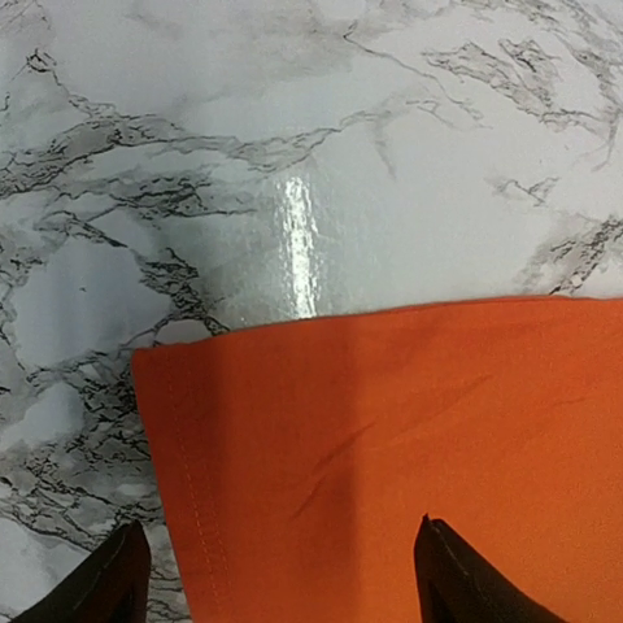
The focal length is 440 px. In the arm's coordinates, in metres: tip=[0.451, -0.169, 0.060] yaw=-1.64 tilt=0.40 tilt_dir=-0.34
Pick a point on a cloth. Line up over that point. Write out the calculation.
Cloth: at (522, 421)
Spot straight below the gripper: (266, 471)
Offset right in the picture ≈ 0.101 m
Offset up in the picture ≈ 0.009 m
Picture right, in the arm's axes = (cos(yaw), sin(yaw)) = (cos(-1.64), sin(-1.64)) = (-0.069, -0.998)
Picture up, in the arm's axes = (-sin(yaw), cos(yaw)) = (0.998, -0.069)
Move = offset right * picture right + offset up * picture up = 0.101 * (-0.069, -0.998) + 0.009 * (0.998, -0.069) = (0.002, -0.101) m
New position = tip + move = (0.451, -0.169) + (0.002, -0.101) = (0.453, -0.270) m
Distance to move = sqrt(0.002^2 + (-0.101)^2) = 0.101 m
Lined up before moving (within 0.02 m)? 0.101 >= 0.02, so no
